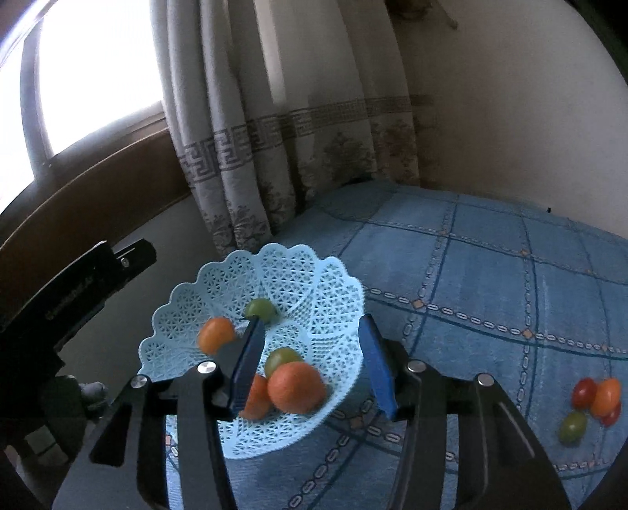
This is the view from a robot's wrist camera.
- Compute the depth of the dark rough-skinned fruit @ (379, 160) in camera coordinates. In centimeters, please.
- no dark rough-skinned fruit in this image
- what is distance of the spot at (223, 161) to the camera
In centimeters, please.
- roughly 25.1cm
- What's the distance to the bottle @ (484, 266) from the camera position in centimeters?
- not visible
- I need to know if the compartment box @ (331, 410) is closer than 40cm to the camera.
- not found
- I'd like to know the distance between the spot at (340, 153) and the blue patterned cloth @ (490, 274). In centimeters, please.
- roughly 41.4cm
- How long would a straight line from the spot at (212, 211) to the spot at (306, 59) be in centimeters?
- roughly 35.0cm
